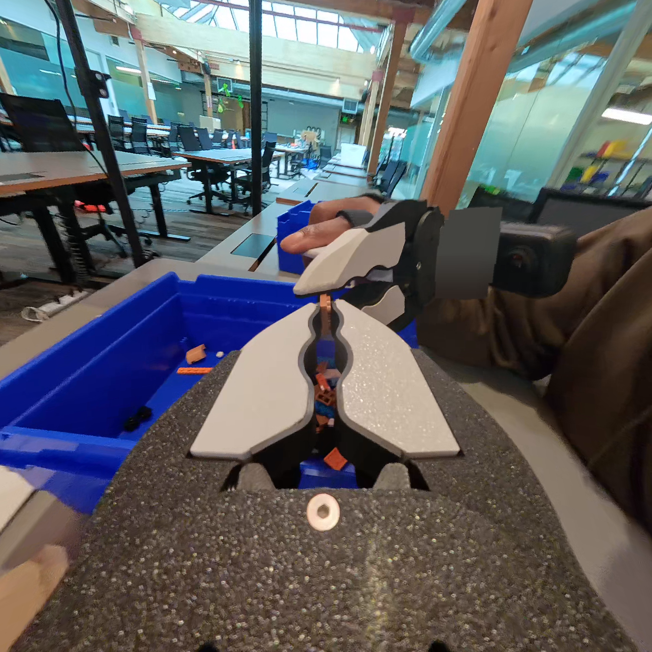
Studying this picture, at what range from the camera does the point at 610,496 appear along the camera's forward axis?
0.296 m

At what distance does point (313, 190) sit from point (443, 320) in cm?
205.4

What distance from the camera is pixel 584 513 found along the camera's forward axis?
10.92 inches

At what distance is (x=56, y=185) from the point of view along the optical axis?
1435 mm

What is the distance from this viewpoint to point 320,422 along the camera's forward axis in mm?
260

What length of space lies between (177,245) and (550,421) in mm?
3255

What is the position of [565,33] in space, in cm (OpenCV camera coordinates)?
(280.9, -343.8, 321.1)

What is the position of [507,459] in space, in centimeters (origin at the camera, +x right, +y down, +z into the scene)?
(4.1, 3.0, 6.2)

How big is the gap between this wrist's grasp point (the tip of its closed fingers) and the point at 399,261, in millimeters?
91

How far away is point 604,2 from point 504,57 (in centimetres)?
336.1

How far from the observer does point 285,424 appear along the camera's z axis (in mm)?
70

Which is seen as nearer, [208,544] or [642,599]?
[208,544]

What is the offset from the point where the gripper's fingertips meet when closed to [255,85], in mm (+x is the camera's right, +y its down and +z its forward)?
(-301, -1018, 1026)

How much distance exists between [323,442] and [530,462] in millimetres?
256

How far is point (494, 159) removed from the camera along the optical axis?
3399mm

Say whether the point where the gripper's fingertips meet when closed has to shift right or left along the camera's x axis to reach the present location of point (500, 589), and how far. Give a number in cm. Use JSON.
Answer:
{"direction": "right", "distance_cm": 2.7}

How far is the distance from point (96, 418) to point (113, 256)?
2854 millimetres

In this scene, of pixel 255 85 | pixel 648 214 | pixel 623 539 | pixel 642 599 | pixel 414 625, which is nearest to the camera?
pixel 414 625

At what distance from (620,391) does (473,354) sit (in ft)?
0.505

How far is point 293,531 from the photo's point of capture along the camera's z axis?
0.155ft

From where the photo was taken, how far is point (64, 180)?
57.98 inches

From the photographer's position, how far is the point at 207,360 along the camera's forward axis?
35.0cm

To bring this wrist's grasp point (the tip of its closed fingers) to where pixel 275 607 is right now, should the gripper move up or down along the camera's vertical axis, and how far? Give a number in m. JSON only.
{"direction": "down", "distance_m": 0.050}

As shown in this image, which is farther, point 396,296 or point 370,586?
point 396,296

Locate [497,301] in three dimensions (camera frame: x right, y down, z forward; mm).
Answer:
(241, -34, 384)

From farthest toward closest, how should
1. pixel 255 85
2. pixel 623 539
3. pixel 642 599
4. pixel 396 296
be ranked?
pixel 255 85 → pixel 623 539 → pixel 642 599 → pixel 396 296

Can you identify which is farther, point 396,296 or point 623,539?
point 623,539
